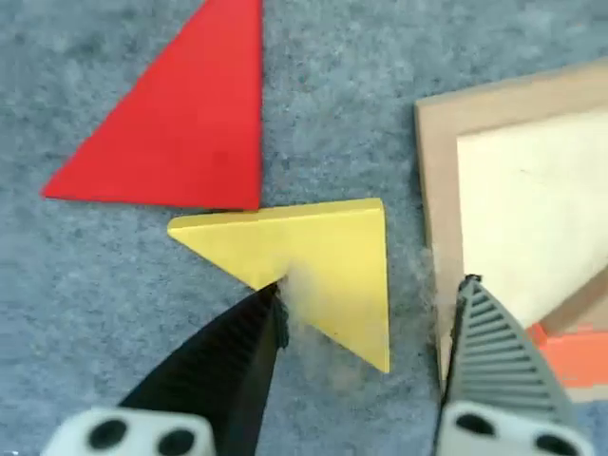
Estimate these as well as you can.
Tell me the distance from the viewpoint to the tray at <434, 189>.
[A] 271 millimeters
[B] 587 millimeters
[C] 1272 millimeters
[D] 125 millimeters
D
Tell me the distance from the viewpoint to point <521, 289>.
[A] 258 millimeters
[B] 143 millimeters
B
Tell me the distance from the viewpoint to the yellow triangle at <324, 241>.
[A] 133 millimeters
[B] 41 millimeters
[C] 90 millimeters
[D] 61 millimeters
A
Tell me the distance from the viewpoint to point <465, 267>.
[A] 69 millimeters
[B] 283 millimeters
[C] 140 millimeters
C
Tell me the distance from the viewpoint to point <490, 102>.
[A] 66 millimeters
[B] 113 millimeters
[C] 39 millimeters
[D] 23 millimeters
B
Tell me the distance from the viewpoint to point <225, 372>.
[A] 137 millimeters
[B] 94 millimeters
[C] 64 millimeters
B
